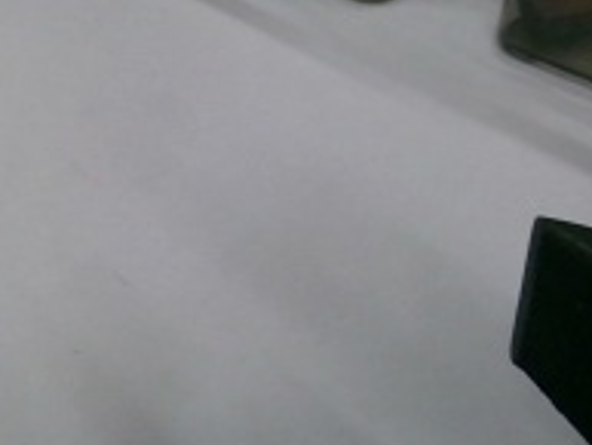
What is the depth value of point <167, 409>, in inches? It's roughly 5.4 inches from the lens.
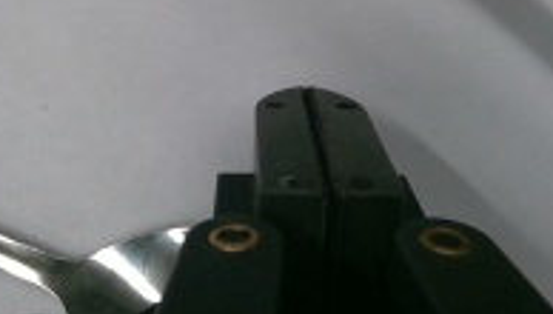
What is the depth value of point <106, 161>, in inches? It's roughly 4.4 inches from the lens.
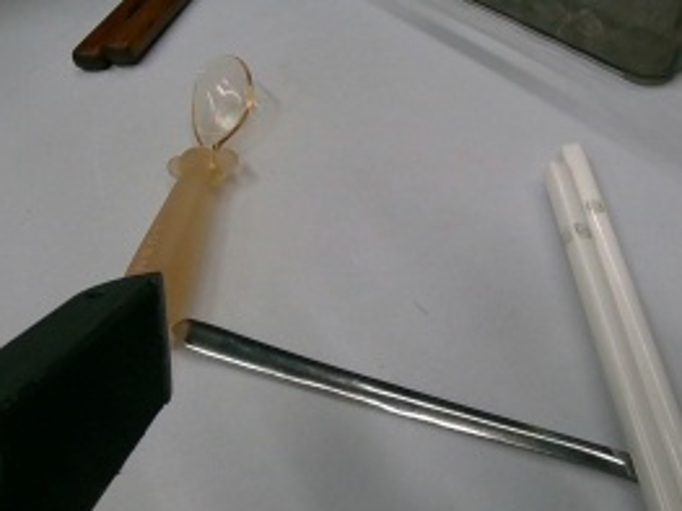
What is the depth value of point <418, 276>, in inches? It's roughly 6.6 inches from the lens.
